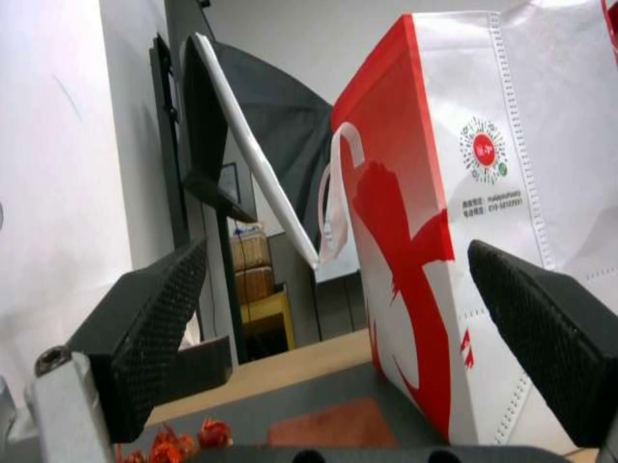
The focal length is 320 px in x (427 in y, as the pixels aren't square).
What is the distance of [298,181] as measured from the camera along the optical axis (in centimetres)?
103.7

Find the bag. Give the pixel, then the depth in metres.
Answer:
[451, 193], 0.270 metres

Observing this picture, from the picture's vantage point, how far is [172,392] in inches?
29.71

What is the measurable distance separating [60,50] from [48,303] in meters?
0.54

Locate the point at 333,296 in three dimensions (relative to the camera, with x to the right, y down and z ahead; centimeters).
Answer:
(25.8, 53.2, 346.1)

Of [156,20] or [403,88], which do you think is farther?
[156,20]

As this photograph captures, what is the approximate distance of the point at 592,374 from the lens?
0.238 ft

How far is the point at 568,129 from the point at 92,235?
1.05 meters

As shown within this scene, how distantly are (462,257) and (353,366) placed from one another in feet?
1.36

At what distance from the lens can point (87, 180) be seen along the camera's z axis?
0.88 meters

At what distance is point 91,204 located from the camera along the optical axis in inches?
34.70

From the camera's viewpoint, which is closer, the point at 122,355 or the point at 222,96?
the point at 122,355

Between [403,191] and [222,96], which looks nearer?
[403,191]

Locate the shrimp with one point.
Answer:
(174, 444)

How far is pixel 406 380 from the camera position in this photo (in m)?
0.38

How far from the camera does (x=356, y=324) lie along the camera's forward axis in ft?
11.18

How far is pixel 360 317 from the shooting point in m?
3.36

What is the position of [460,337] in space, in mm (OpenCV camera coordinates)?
(130, 69, 270)

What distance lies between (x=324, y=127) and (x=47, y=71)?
841 mm

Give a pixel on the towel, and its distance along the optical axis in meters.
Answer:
(328, 424), 0.362 meters
